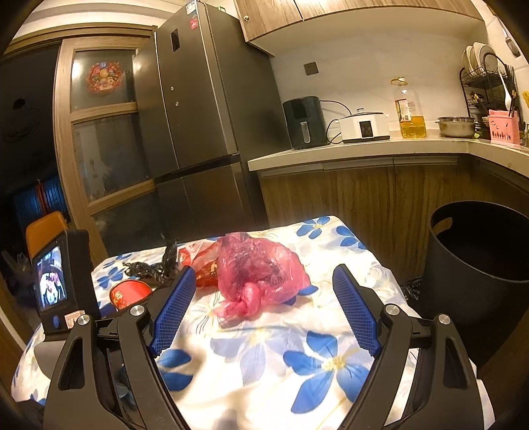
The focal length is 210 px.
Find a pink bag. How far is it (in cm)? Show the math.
Position in the image: (258, 272)
Edges: (217, 274), (309, 279)
Span in the image = sqrt((309 - 217)**2 + (279 - 274)**2) = 92 px
True span ~ 11.0 cm
Depth = focal length * true span / span in the image = 210 * 11.0 / 92 = 25.1 cm
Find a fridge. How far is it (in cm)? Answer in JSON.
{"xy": [210, 108], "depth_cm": 78.9}
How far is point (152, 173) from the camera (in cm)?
119.8
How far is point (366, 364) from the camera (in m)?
0.138
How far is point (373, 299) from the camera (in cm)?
7.8
